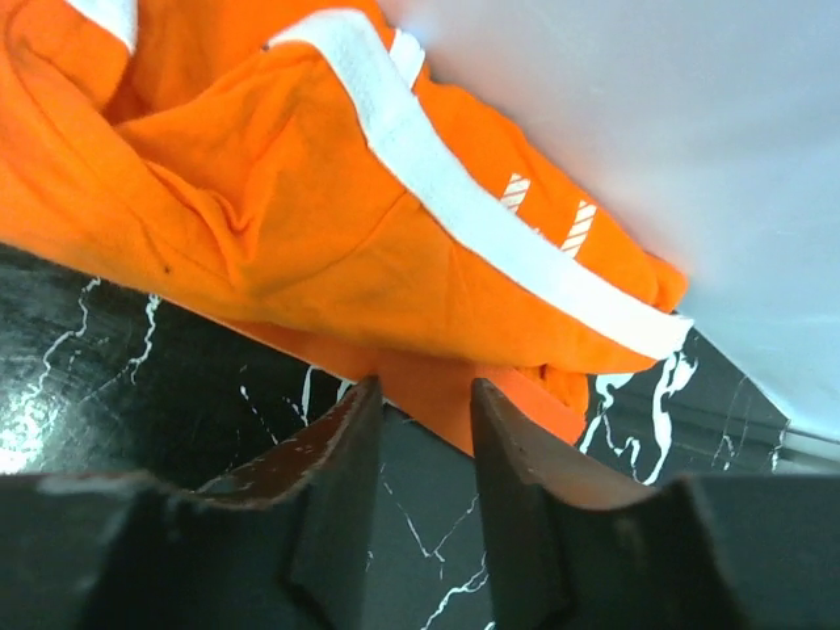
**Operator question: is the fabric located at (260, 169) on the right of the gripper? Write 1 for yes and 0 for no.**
0

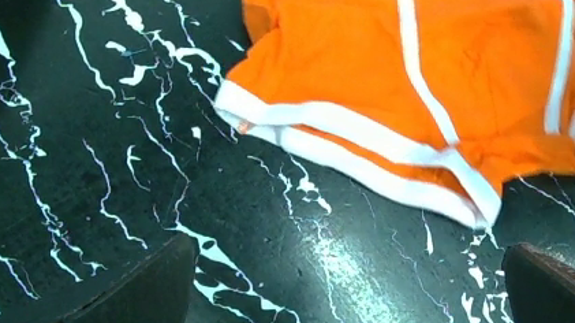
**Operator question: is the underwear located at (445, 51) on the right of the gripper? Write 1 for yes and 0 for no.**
1

